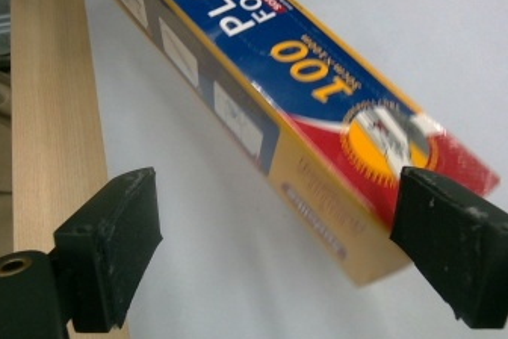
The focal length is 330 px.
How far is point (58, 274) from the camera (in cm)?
6.7
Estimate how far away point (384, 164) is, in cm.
12.3
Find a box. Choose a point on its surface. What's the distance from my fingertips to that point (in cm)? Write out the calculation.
Where the fingertips would meet: pixel (284, 196), depth ≈ 11.2 cm
Box: pixel (328, 127), depth ≈ 13.2 cm
Ahead = object depth - fingertip depth = 13.2 - 11.2 = 2.0 cm
Right of the fingertips ≈ 2.0 cm
Down from the fingertips ≈ -2.6 cm
Straight-line distance = √(ahead² + right² + down²) = √(2.0² + 2.0² + (-2.6)²) = 3.8 cm
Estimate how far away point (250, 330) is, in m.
0.192
